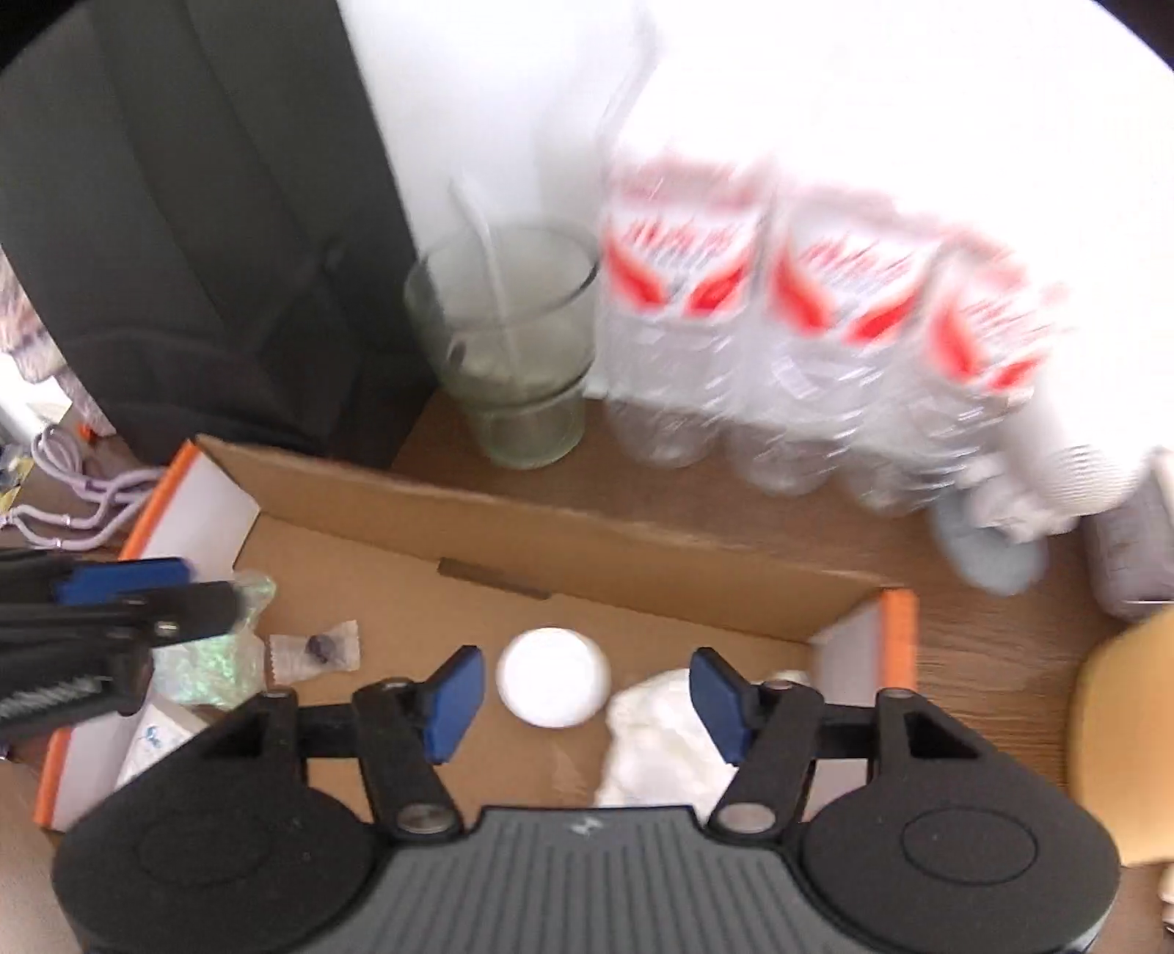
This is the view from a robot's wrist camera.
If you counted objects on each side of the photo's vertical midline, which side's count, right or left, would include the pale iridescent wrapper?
left

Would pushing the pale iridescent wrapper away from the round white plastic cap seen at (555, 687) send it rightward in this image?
no

